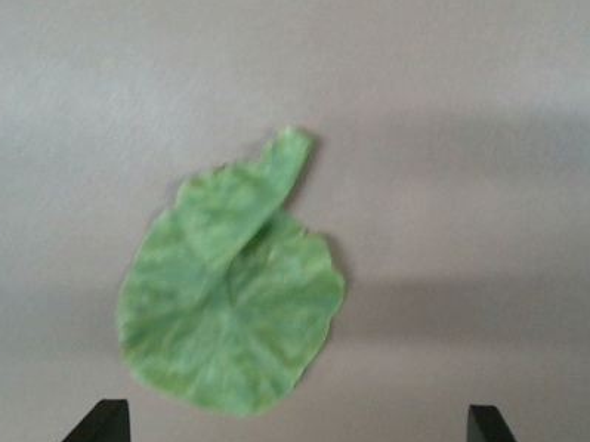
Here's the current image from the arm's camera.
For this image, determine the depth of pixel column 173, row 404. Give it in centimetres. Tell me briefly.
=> Looks like 30.8 centimeters.
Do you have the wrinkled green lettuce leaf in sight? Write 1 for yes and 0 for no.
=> 1
